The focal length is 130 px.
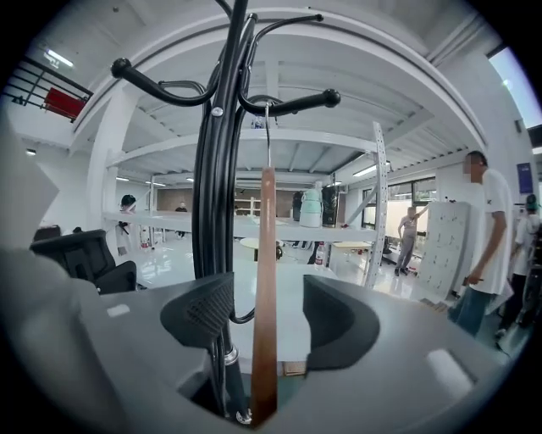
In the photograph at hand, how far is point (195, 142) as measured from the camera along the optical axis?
1.710 ft

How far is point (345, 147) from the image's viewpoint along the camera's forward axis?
0.498 metres

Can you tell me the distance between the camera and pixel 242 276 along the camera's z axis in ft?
2.956

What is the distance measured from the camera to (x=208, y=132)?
117 mm

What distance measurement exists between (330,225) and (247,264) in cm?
86.2

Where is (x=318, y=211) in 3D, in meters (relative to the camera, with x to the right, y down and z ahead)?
(0.208, -0.006, 0.544)

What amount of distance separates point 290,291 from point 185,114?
2.518m

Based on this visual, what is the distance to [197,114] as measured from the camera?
1484 mm

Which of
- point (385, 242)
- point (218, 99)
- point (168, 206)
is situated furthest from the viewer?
point (168, 206)

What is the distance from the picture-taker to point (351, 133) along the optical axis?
1.781 metres

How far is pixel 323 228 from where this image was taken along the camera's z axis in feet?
1.698

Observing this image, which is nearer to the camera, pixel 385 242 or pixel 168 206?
pixel 385 242

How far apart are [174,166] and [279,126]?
1.685 metres

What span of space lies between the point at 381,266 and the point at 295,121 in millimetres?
4317

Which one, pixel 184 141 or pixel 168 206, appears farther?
pixel 168 206

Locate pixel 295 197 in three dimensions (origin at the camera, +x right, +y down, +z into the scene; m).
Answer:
(0.164, -0.096, 0.816)

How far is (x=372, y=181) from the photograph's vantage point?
3.686 meters

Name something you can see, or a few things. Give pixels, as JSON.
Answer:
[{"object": "clothes hanger", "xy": [264, 280]}]
